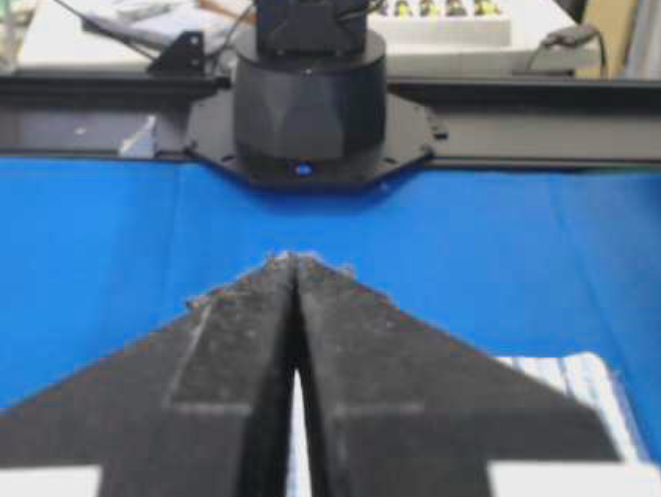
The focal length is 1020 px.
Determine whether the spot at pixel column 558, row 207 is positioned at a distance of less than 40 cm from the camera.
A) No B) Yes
A
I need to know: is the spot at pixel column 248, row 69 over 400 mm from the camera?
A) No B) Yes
B
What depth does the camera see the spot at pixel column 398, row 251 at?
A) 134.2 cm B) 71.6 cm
B
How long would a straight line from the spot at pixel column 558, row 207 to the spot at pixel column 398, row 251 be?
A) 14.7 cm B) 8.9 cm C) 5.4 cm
A
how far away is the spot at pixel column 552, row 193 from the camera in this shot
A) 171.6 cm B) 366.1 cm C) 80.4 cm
C
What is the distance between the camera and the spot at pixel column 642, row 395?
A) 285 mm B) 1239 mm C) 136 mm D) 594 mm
D
